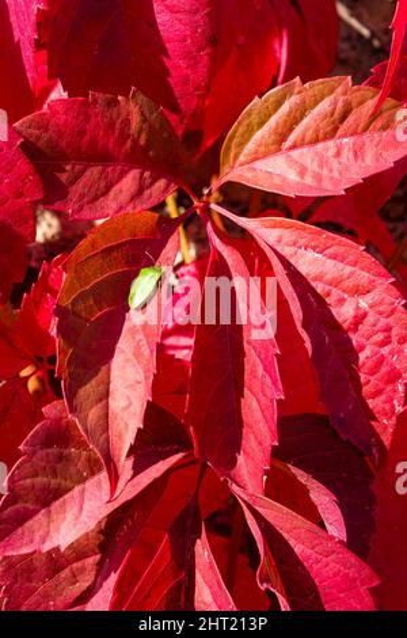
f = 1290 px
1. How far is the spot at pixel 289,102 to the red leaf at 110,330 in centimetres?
8.3
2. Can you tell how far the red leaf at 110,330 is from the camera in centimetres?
34.8
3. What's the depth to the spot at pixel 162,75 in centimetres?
37.6
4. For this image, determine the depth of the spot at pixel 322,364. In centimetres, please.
35.2
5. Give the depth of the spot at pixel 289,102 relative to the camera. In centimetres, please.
36.4
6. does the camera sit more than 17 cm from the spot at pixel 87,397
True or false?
True.
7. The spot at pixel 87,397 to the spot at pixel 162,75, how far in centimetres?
10.1
